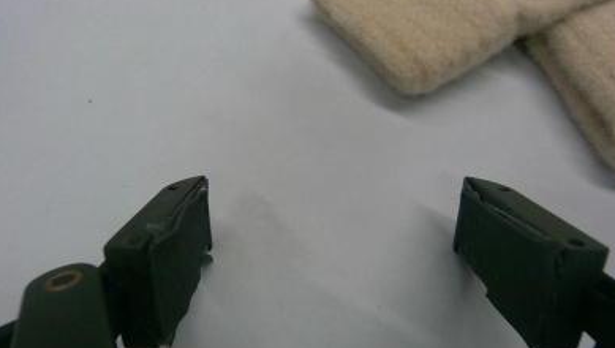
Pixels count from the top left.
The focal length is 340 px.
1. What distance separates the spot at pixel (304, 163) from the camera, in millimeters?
120 millimeters
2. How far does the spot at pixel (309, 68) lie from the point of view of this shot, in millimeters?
143 millimeters
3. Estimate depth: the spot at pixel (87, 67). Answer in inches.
5.6 inches
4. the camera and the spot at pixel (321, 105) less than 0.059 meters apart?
No
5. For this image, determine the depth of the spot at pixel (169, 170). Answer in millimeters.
118 millimeters
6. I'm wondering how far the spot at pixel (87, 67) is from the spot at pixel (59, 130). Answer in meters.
0.033 meters
